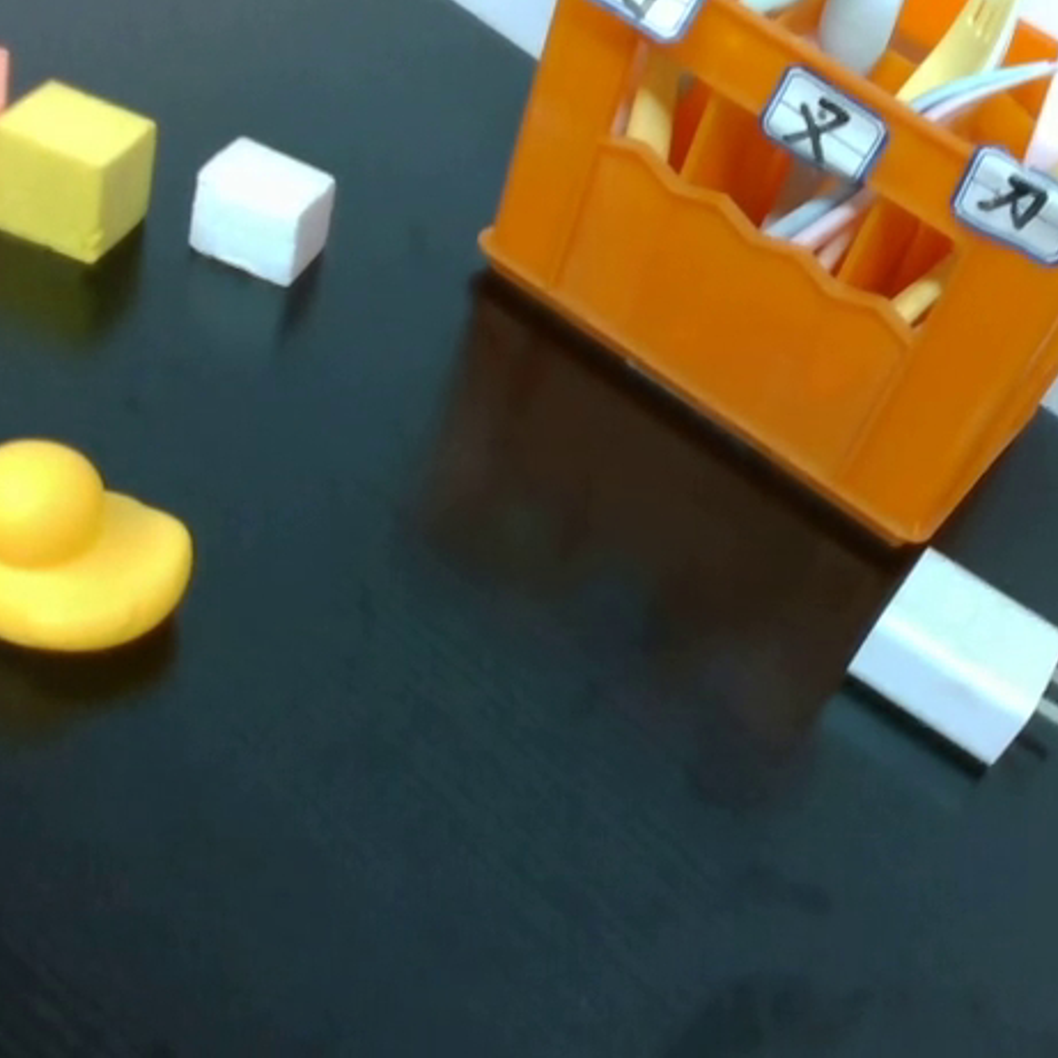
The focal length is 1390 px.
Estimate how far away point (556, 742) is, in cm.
36.2
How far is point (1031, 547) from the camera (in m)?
0.509
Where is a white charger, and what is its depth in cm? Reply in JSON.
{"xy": [965, 655], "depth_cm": 40.4}
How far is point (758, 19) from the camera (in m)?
0.410
